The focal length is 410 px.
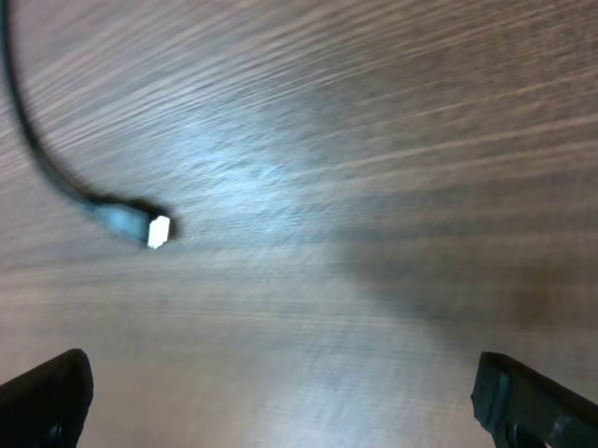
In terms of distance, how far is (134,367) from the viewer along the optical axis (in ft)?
0.65

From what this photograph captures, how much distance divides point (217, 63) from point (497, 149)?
3.57 inches

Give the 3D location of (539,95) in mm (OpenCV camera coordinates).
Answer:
(56, -30, 95)

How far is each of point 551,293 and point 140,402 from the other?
19.1cm

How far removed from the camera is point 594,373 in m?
0.10

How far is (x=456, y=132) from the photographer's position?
0.345 ft

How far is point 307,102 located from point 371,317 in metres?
0.07

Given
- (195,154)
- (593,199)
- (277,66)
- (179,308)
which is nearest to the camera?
(593,199)

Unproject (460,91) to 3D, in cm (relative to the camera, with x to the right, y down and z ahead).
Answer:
(4.0, -3.3, 10.2)

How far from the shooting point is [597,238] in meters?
0.10

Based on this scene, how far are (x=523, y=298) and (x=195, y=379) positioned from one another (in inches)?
5.36

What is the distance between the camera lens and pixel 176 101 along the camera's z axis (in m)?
0.15

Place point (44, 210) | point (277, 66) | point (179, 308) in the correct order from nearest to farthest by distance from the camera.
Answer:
point (277, 66)
point (179, 308)
point (44, 210)

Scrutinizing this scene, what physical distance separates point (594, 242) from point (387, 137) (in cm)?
5.6

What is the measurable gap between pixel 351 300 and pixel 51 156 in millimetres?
161

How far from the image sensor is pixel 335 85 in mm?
117

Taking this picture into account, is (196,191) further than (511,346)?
Yes

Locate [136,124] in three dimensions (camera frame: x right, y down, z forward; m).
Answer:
(-0.065, -0.040, 0.159)

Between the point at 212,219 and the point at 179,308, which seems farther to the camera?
the point at 179,308

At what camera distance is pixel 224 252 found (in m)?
0.15

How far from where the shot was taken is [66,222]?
199 mm

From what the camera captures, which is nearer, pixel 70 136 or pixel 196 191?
pixel 196 191

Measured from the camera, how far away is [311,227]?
13.2 centimetres
